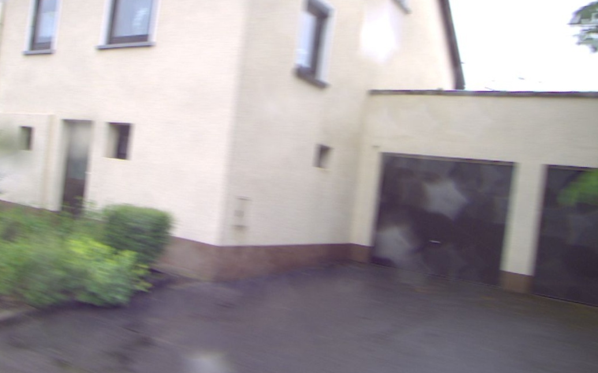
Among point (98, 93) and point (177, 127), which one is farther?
point (98, 93)

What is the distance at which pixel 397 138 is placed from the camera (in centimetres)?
1160

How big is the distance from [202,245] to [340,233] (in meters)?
4.01

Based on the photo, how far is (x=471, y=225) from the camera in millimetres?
11052

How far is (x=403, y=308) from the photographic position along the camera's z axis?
25.9 ft

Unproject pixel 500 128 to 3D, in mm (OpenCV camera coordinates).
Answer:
(3506, -991, 10732)

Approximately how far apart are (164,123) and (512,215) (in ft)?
20.4

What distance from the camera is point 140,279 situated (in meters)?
6.45

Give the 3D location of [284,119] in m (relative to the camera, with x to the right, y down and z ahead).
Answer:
(-0.24, -1.00, 8.94)

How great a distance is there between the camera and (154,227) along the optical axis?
6.47 metres

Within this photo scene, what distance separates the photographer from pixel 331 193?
34.9 ft

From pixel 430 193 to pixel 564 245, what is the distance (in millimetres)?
2352

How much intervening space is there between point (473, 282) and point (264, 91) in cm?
539

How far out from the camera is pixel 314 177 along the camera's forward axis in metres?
9.96

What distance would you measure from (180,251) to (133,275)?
5.13ft

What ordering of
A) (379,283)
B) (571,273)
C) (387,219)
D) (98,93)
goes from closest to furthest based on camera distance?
(98,93)
(379,283)
(571,273)
(387,219)

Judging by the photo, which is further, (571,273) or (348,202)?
(348,202)

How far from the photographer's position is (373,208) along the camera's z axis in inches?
462

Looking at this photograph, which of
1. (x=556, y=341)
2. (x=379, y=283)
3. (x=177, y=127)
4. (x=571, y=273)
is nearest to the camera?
(x=556, y=341)

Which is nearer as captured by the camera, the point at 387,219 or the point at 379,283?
the point at 379,283

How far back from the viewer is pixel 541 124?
412 inches

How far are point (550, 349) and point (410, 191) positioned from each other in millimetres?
5106

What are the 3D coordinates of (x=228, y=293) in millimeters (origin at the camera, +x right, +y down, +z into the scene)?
(-940, 1355, 7453)
